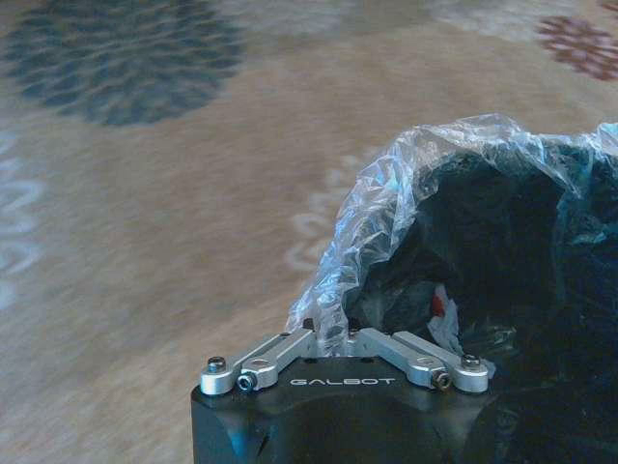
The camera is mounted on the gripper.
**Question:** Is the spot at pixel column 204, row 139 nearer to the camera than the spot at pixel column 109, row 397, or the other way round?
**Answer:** Pretty sure it's the spot at pixel column 109, row 397.

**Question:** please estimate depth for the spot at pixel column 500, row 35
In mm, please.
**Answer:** Its depth is about 813 mm.

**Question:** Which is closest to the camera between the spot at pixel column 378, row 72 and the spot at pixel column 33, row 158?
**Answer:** The spot at pixel column 33, row 158, it seems.

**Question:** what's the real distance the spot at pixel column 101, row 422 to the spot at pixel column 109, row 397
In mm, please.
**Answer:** Around 24 mm, point to point.

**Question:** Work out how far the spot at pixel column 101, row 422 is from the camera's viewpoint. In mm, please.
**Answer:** It's about 387 mm away.

